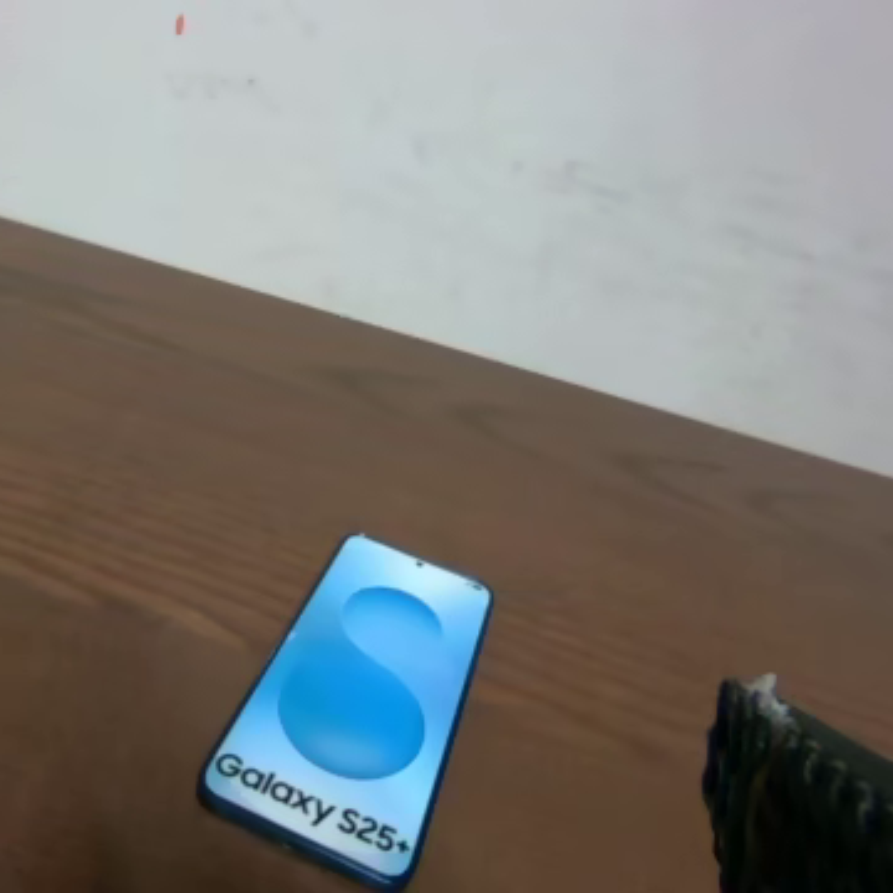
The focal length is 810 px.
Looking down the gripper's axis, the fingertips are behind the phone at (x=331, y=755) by thirteen centimetres.
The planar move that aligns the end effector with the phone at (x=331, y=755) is zero centimetres left and fifteen centimetres down.
